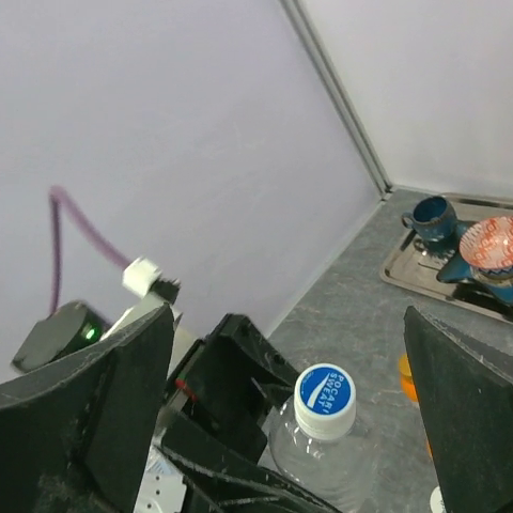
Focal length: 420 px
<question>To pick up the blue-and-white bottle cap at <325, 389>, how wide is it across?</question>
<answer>It's about 2.9 cm across.</answer>
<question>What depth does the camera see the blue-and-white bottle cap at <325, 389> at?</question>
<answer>20.0 cm or so.</answer>
